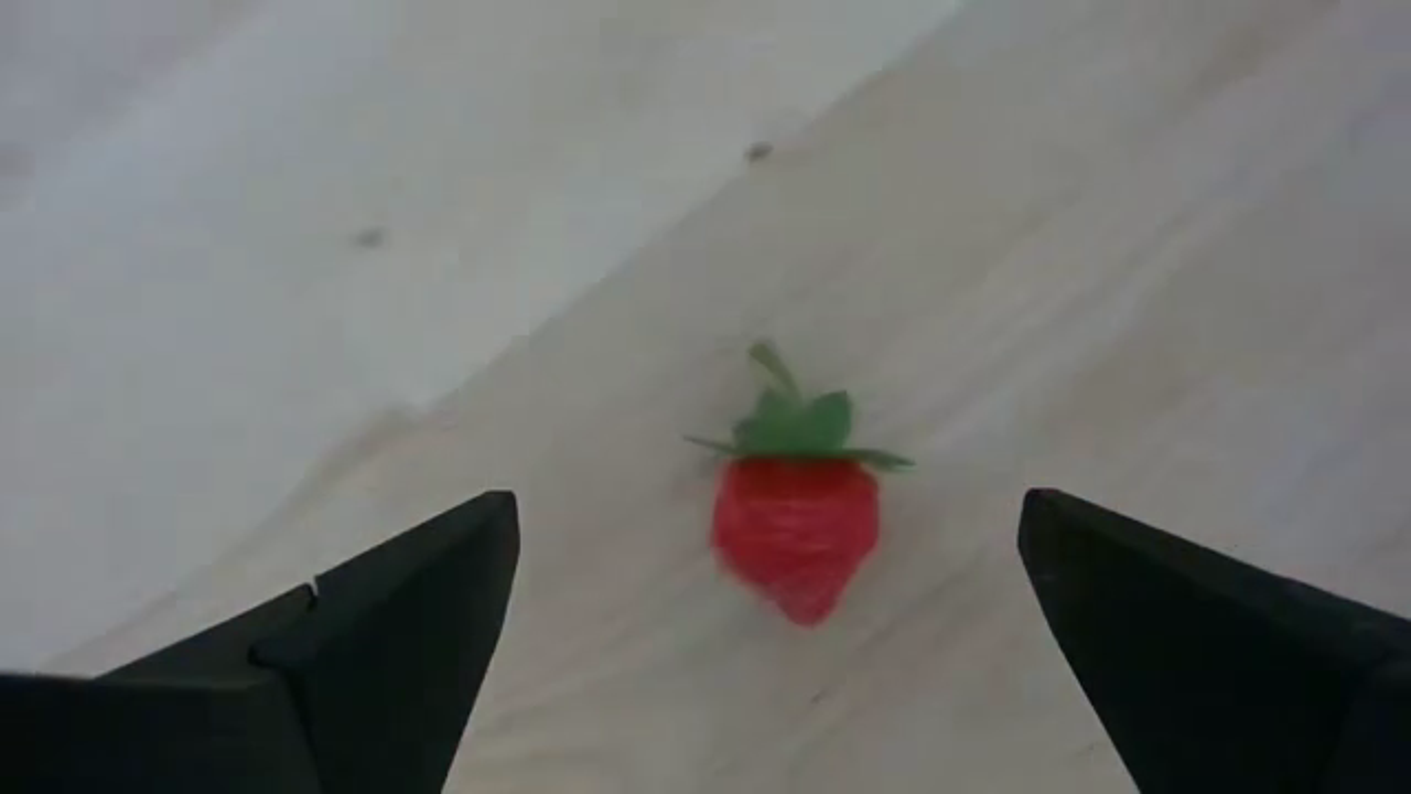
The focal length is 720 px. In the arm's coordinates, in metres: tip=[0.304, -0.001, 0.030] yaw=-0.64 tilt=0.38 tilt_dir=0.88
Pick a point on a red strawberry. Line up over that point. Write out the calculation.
Red strawberry: at (799, 541)
Spot straight below the gripper: (769, 517)
Gap right in the image ≈ 0.004 m
Gap up in the image ≈ -0.004 m
Image right, in the arm's axes = (cos(yaw), sin(yaw)) = (cos(-0.64), sin(-0.64)) = (0.802, -0.597)
Image up, in the arm's axes = (-sin(yaw), cos(yaw)) = (0.597, 0.802)
Move = gap right × image right + gap up × image up = 0.004 × (0.802, -0.597) + (-0.004) × (0.597, 0.802) = (0.001, -0.006) m
Target = tip + move = (0.304, -0.001) + (0.001, -0.006) = (0.305, -0.007) m
Length of the move = √(0.001² + (-0.006)²) = 0.006 m
Already lined up (within 0.02 m)? 0.006 < 0.02, so yes
